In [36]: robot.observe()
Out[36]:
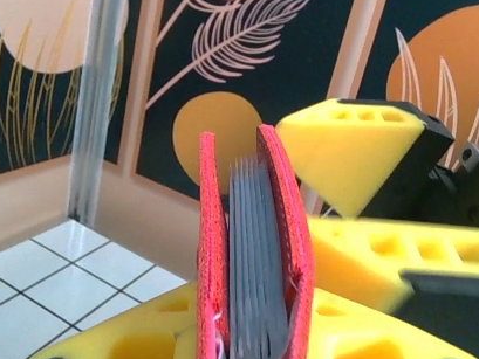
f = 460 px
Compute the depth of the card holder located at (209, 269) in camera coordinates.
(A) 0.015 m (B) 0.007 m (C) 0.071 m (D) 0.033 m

(C) 0.071 m

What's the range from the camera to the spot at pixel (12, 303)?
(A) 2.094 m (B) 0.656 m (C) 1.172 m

(B) 0.656 m

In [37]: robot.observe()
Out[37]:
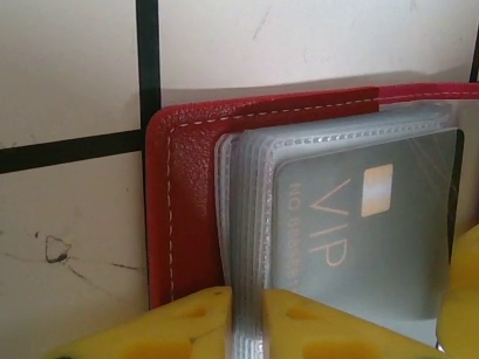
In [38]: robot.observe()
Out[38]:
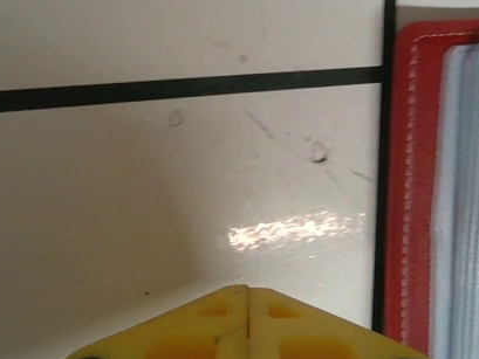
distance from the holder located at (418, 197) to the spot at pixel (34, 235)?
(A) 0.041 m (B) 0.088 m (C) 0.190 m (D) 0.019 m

(B) 0.088 m

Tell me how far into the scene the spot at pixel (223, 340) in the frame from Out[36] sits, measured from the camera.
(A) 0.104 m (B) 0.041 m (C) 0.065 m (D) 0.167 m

(C) 0.065 m

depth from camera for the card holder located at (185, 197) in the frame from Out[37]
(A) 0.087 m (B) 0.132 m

(A) 0.087 m

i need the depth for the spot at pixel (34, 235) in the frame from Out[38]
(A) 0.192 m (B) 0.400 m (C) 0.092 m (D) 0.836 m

(C) 0.092 m

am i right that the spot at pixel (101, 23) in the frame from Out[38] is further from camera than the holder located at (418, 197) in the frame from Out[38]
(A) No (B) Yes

(A) No

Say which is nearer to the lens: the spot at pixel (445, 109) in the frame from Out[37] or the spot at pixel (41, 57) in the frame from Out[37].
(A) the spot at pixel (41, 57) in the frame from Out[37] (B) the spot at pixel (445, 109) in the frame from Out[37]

(A) the spot at pixel (41, 57) in the frame from Out[37]

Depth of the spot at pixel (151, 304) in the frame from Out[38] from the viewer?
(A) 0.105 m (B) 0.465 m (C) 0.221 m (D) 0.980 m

(A) 0.105 m

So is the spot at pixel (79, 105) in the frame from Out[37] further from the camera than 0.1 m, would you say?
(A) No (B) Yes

(A) No

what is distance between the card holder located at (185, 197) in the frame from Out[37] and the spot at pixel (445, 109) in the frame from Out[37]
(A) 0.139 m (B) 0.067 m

(B) 0.067 m

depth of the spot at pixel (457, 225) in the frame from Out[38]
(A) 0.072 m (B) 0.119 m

(B) 0.119 m

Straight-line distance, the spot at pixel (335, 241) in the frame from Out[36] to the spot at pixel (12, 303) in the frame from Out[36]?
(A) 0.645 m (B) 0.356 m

(A) 0.645 m

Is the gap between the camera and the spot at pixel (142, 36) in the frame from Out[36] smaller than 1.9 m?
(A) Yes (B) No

(A) Yes

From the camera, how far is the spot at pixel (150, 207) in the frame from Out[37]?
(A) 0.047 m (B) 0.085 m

(B) 0.085 m

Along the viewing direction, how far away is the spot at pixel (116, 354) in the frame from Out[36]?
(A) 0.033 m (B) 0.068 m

(B) 0.068 m

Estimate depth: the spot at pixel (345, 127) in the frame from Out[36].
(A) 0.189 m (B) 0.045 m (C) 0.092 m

(A) 0.189 m

